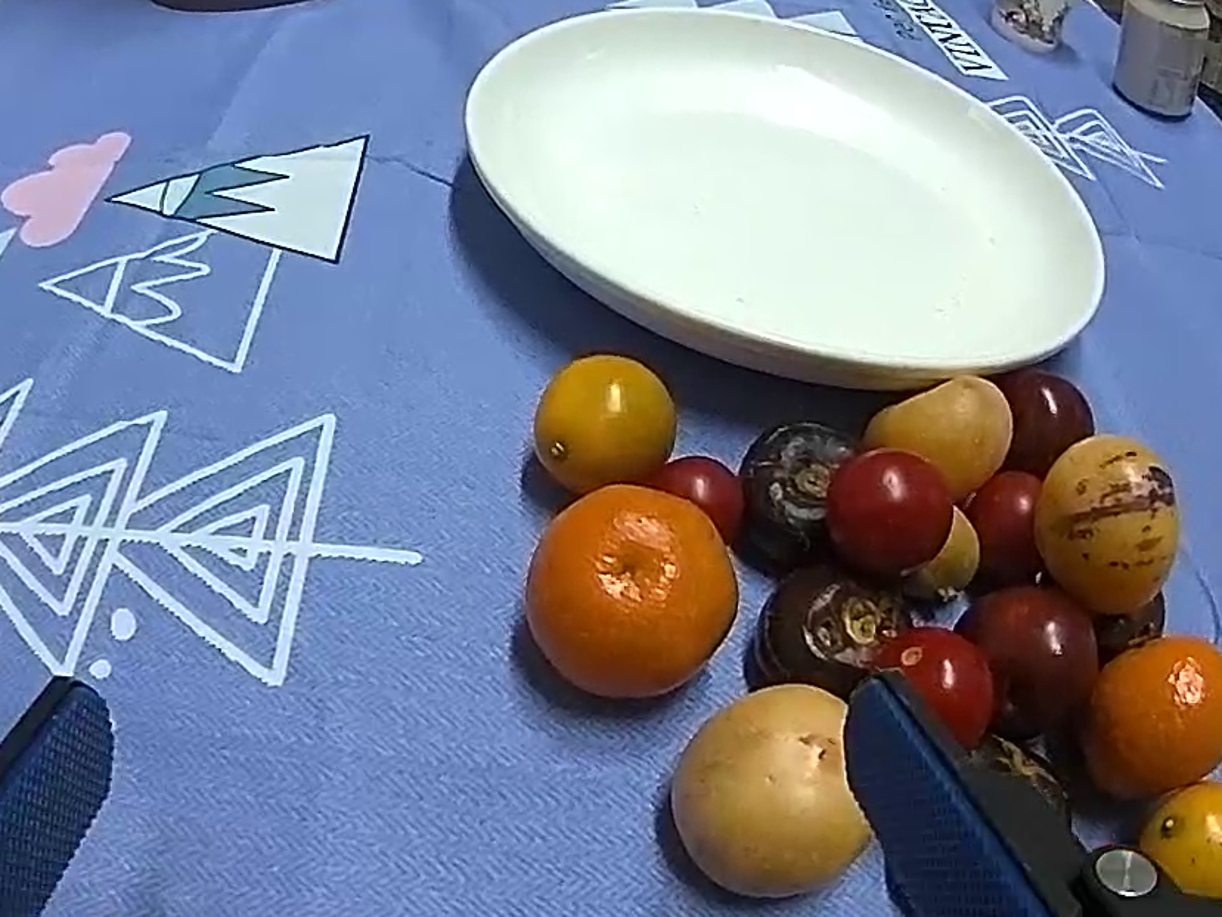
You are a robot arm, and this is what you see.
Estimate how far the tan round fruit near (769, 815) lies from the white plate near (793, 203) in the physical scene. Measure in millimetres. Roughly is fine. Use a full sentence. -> The distance separating the white plate near (793, 203) and the tan round fruit near (769, 815) is roughly 262 millimetres.
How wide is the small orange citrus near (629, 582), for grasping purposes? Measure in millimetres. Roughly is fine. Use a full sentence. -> The breadth of the small orange citrus near (629, 582) is about 46 millimetres.
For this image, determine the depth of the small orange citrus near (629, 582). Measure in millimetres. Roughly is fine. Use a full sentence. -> The estimated depth of the small orange citrus near (629, 582) from the camera is 187 millimetres.
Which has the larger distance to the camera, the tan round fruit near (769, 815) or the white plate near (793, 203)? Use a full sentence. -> Seen from the camera, of the tan round fruit near (769, 815) and the white plate near (793, 203) the further one is the white plate.
